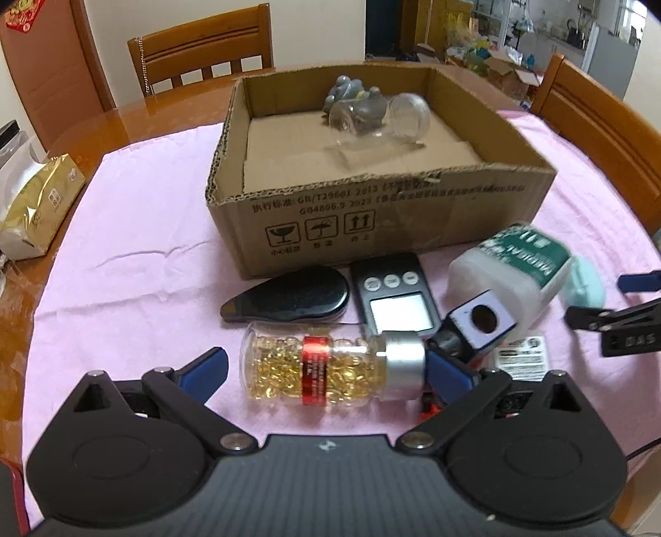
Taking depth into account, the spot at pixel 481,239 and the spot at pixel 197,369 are 226 mm apart.
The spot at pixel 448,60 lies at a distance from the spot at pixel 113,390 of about 3778 mm.
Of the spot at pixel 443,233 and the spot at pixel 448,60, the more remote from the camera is the spot at pixel 448,60.
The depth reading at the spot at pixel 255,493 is 44 mm.
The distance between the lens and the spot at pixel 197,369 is 108 mm.
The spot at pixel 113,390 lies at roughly 71 mm from the camera.
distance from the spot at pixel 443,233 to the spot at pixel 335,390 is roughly 139 mm
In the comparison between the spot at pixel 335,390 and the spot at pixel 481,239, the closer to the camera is the spot at pixel 335,390.
